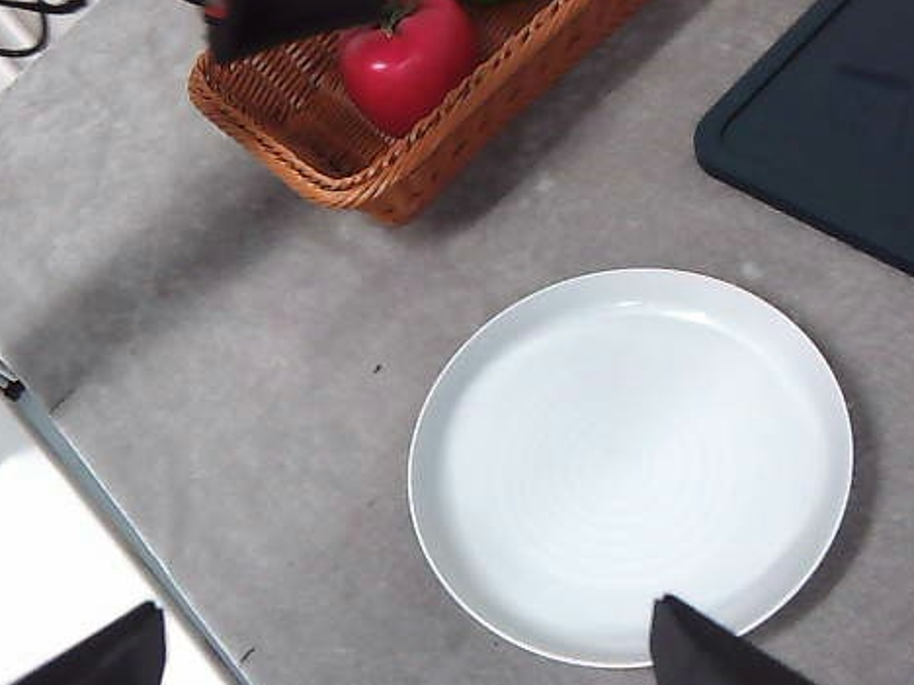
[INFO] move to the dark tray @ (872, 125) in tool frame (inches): 8.6 to the right, 1.9 up and 13.1 forward
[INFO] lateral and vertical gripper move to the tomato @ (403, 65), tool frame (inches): 0.1 to the left and 3.0 up
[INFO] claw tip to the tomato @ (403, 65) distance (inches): 15.6
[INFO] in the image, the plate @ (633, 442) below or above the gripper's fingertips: above
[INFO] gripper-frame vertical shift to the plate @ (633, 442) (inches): 3.2 down
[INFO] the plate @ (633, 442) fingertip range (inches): 11.3
